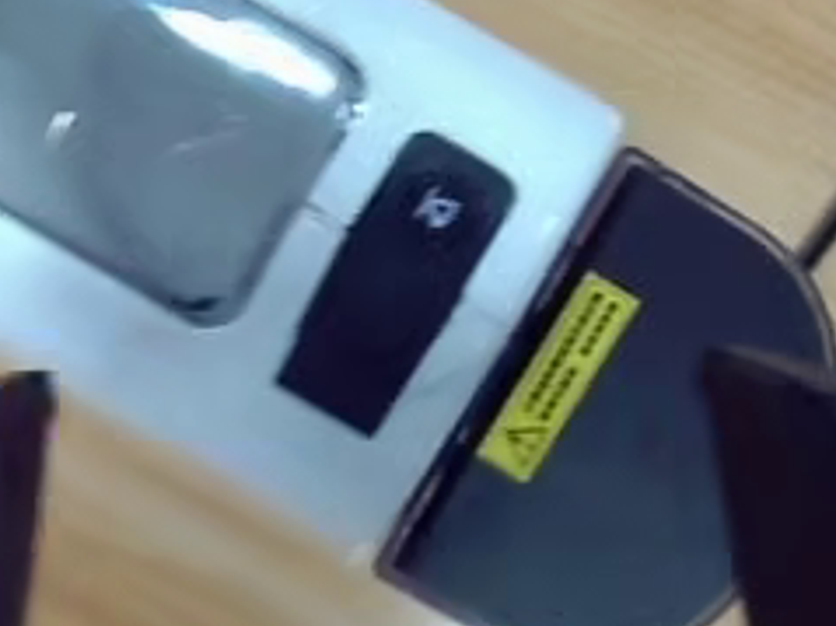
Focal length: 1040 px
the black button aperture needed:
0.8 in.
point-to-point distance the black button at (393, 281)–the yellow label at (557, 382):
2.6 in.
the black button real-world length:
1.8 in.
